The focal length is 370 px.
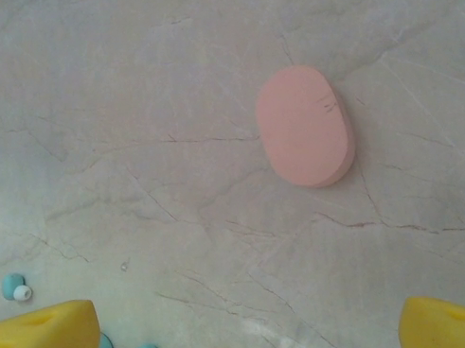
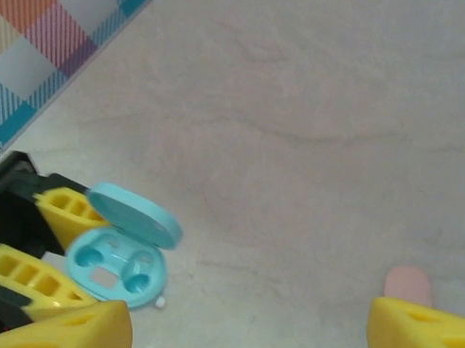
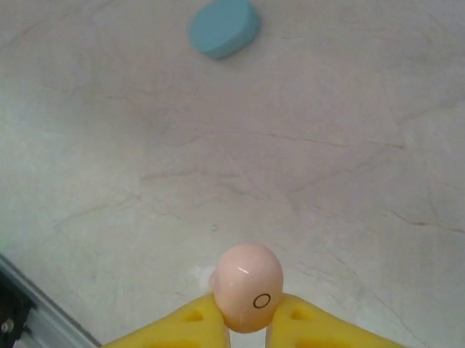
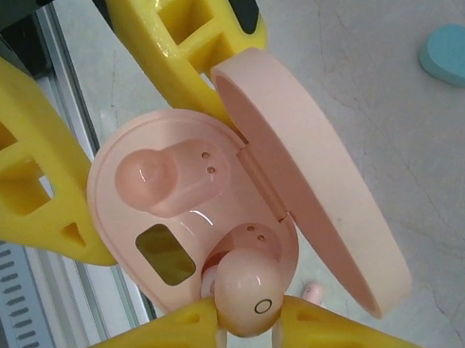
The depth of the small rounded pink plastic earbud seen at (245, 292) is 7.6 cm.
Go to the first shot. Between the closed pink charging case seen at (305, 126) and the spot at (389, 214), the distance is 5.7 cm.
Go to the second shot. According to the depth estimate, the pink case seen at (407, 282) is 34.3 cm from the camera.
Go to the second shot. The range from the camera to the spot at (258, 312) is 39.7 cm.
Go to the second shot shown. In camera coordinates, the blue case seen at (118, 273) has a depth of 20.3 cm.
